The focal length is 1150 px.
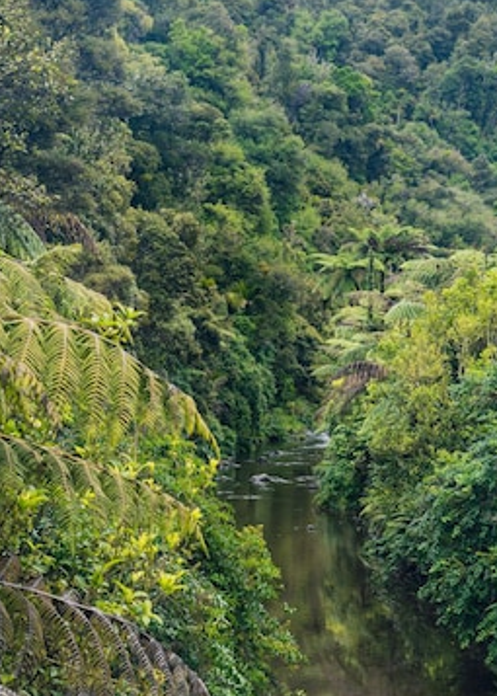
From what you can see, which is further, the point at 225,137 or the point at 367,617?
the point at 225,137

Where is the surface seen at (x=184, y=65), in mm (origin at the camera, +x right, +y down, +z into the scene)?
(-3411, -15051, 62373)

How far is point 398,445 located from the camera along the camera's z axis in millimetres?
21792

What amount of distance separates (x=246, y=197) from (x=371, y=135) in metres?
21.7

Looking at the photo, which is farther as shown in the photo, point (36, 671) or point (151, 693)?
point (36, 671)

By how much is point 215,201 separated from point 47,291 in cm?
3875

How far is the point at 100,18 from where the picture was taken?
50.8 meters

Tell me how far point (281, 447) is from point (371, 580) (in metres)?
20.9

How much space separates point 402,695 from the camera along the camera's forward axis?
15073 millimetres

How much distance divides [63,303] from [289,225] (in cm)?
4650

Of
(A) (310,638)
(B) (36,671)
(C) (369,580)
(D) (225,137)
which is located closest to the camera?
(B) (36,671)

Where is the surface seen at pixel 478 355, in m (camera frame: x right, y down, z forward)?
(4.45, 0.15, 22.07)

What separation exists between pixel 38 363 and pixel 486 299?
1812 cm

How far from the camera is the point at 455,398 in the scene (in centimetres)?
1979

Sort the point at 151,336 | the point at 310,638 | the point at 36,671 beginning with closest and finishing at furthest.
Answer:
the point at 36,671, the point at 310,638, the point at 151,336

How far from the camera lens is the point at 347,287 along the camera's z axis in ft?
144

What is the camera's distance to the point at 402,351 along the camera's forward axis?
2327cm

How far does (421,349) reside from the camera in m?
22.6

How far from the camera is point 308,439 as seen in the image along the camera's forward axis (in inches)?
1802

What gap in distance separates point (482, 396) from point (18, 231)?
299 inches

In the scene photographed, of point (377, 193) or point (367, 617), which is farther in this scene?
point (377, 193)

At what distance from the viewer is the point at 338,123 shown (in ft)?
213

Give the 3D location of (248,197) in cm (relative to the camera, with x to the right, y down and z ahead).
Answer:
(1, -584, 4518)
